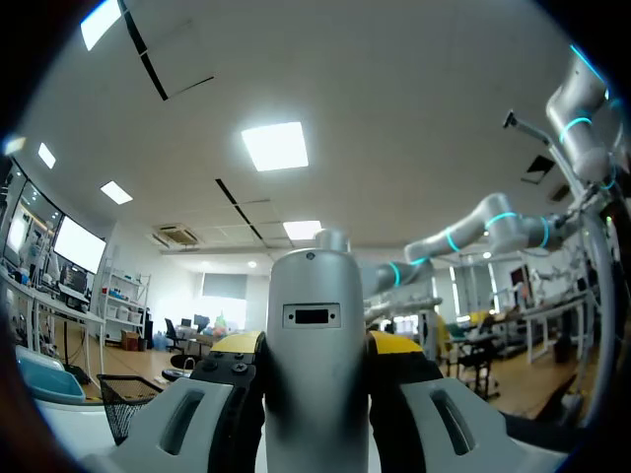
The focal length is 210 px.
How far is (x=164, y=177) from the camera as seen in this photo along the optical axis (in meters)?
2.108

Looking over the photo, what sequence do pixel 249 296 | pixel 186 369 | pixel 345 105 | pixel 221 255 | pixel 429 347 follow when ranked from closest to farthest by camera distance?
pixel 186 369 < pixel 345 105 < pixel 429 347 < pixel 221 255 < pixel 249 296

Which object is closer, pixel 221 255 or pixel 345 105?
pixel 345 105

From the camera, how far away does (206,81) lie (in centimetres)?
115.6

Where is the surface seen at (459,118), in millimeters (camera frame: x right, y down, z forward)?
(1390, -1254, 1458)

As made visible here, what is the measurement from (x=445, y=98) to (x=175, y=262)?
248.94 inches

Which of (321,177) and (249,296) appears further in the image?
(249,296)

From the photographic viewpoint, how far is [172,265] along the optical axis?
14.833 feet

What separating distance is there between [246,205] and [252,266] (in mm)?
2375

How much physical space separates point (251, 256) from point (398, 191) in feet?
10.672

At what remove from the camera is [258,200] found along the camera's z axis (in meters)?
2.785

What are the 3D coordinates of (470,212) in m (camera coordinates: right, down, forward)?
(2.597, -0.551, 2.914)

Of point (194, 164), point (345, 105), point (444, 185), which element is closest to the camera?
point (345, 105)

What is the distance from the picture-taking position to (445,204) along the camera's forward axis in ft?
9.177

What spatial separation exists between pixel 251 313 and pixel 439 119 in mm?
5147

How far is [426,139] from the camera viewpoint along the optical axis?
1792 mm

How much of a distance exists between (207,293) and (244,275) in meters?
1.201

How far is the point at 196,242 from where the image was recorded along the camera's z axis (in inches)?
156.00

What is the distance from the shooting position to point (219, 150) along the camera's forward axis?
6.234 feet

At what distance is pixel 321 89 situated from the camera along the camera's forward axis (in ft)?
4.555

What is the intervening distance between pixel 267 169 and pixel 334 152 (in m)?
0.762

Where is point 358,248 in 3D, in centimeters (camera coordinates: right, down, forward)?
(76.2, 9.5, 418.4)
